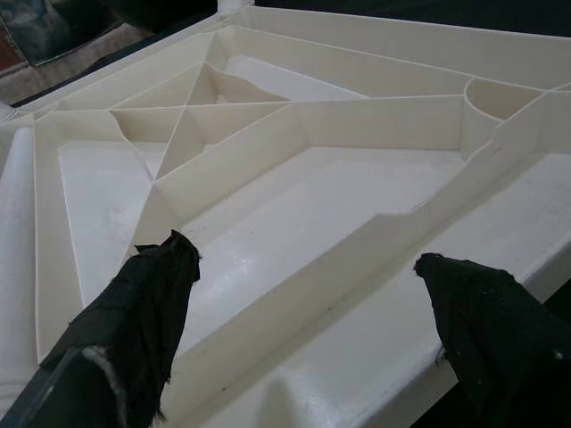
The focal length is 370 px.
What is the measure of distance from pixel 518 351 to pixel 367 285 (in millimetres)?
89

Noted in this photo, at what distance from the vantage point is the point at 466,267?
8.3cm

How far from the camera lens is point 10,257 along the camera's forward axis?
0.202 metres

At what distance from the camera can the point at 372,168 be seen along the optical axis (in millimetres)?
213

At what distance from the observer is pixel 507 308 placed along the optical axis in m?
0.067

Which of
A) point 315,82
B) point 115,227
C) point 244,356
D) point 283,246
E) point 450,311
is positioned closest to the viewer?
point 450,311

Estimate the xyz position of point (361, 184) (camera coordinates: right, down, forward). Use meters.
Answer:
(0.040, -0.016, 0.205)

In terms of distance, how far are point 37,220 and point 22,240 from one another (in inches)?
0.55

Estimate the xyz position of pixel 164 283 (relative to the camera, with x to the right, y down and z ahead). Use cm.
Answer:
(-2.7, 1.5, 7.9)

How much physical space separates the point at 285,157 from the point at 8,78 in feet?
2.992

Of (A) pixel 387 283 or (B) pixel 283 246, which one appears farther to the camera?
(B) pixel 283 246

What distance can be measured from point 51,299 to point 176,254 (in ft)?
0.415

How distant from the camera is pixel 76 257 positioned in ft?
0.720

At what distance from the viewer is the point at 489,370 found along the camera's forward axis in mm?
70

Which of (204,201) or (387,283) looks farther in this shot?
(204,201)

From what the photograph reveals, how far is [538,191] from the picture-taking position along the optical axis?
159 millimetres

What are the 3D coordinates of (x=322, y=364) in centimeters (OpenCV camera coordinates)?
(1.2, 5.5, 13.1)

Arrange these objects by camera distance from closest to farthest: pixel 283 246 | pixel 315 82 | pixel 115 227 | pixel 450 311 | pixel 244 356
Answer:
pixel 450 311
pixel 244 356
pixel 283 246
pixel 115 227
pixel 315 82

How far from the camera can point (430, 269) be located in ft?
0.314

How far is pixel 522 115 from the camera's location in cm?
16.1

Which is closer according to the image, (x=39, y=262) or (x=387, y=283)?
(x=387, y=283)

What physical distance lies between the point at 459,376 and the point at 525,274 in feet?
0.178

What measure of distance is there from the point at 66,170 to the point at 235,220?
0.638ft
